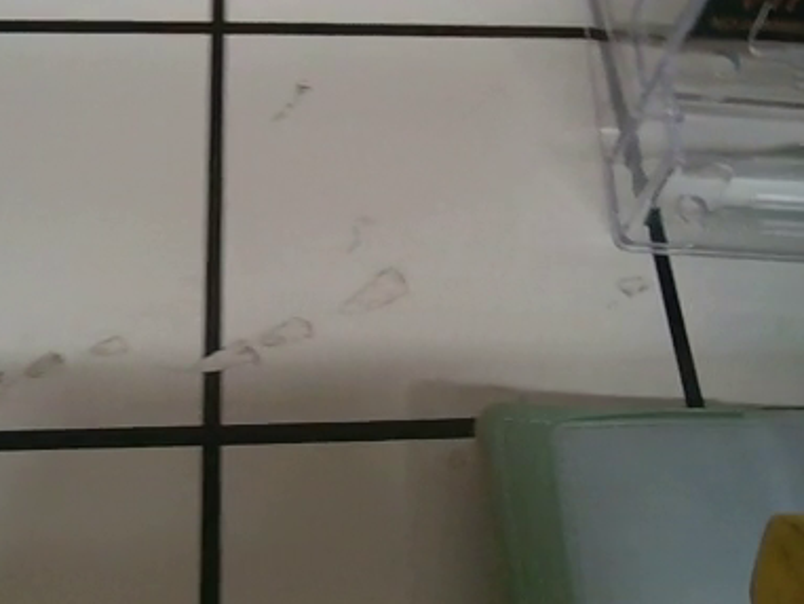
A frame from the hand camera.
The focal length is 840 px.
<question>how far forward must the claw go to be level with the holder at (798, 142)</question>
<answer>12.6cm</answer>
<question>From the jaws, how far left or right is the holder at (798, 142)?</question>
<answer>Right: 11.2cm</answer>
